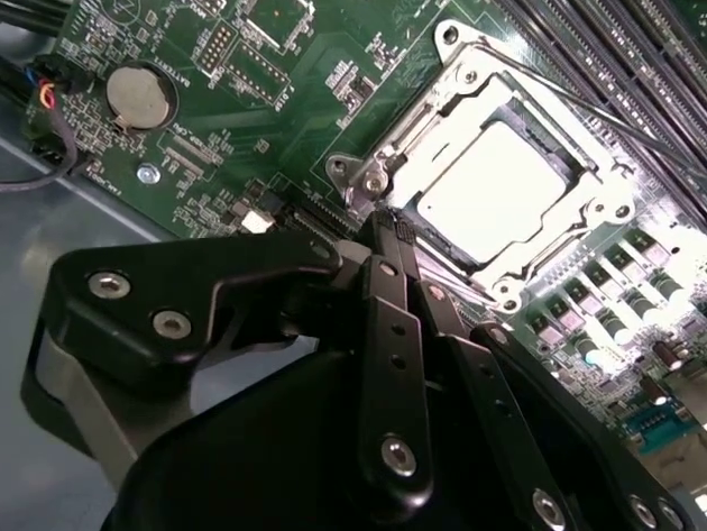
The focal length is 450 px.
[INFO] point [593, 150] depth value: 15.7 cm
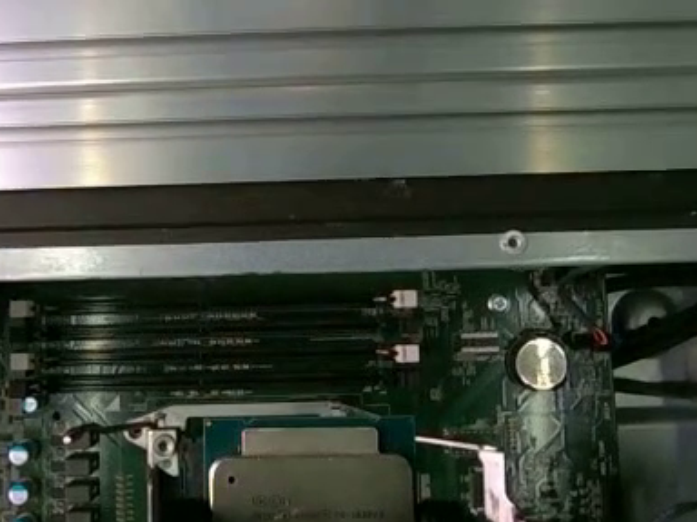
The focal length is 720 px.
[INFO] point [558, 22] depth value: 33.4 cm
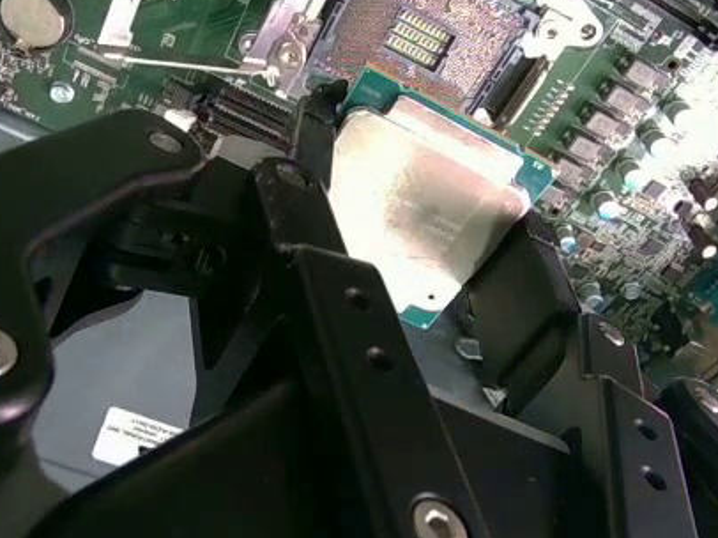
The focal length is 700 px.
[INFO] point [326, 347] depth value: 8.0 cm
